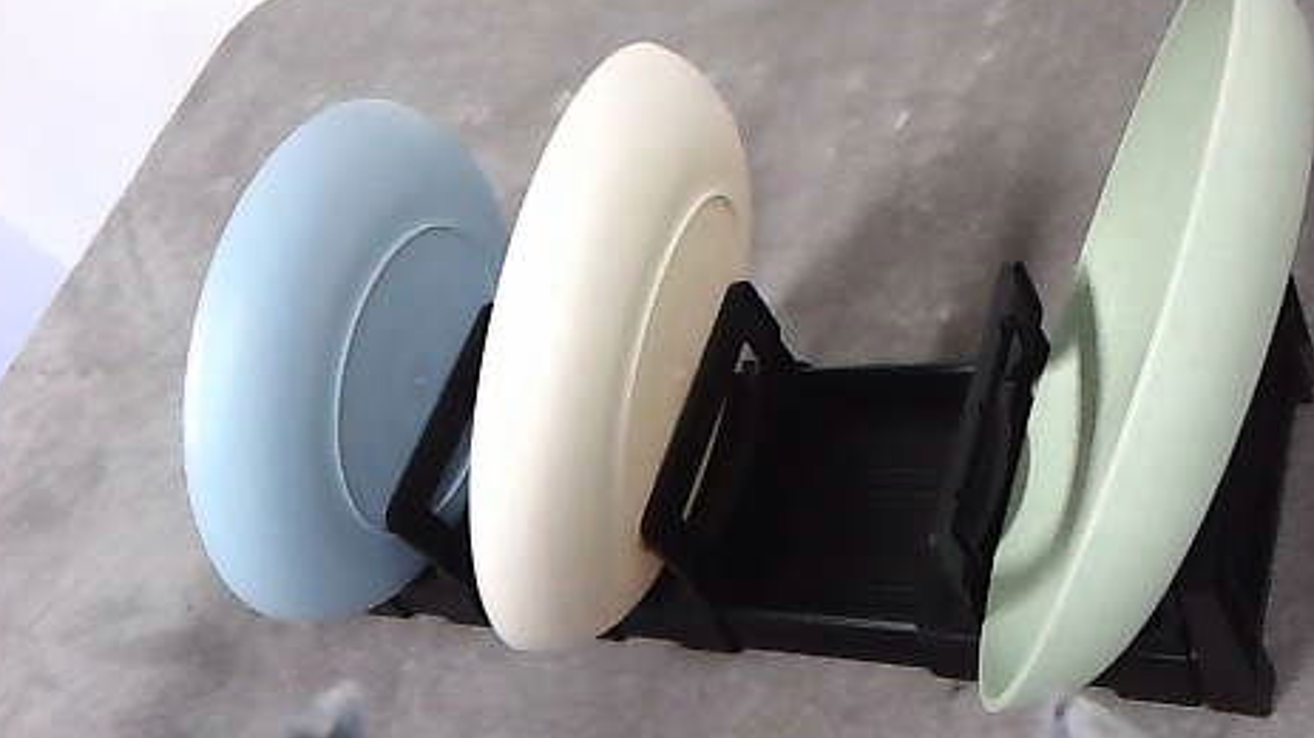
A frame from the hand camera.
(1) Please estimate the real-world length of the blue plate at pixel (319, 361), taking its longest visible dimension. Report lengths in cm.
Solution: 18.4 cm
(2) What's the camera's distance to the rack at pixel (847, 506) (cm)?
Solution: 46.5 cm
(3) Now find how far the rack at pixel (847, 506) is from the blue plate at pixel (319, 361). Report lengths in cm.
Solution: 19.0 cm
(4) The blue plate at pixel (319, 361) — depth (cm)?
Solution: 42.2 cm
